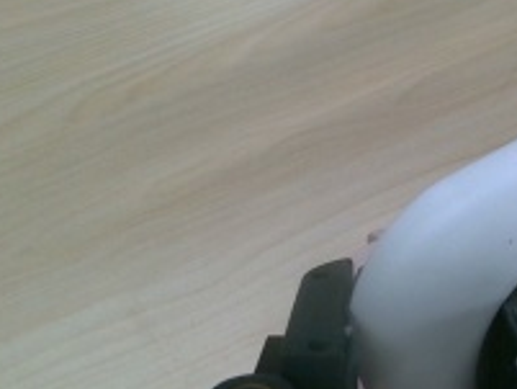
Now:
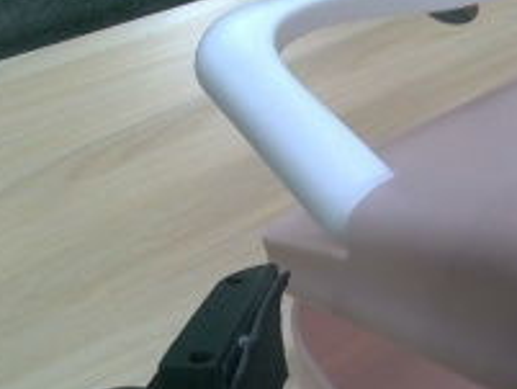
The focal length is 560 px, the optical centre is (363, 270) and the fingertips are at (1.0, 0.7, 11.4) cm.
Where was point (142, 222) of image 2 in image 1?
[145, 176]
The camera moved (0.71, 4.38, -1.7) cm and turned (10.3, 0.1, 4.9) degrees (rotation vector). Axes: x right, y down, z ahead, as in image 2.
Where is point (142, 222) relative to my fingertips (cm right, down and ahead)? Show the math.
Same point in image 1: (145, 176)
Lens distortion: small
Without the rotation = (145, 176) rotated by (-10.3, -0.1, -4.9) degrees = (143, 296)
Disparity in y = 296 - 222 = 74 px
Pixels from centre = 296 - 270 = 26 px
Depth = (focal length * move down - pixels from centre * move ahead) / disparity = (560 * 4.38 - 26 * (-1.7)) / 74 = (2452.8 - (-44.2)) / 74 = 2497 / 74 = 33.7 cm
Right of the camera = (x - centre x) * depth / focal length = (142 - 363) * 33.7 / 560 = -13.3 cm
Down from the camera = (y - centre y) * depth / focal length = (222 - 270) * 33.7 / 560 = -2.9 cm
From the fingertips = (right, down, depth) - fingertips = (-13.3, -2.9, 33.7) - (1.0, 0.7, 11.4) = (-14.3, -3.6, 22.3) cm
Between the fingers? no
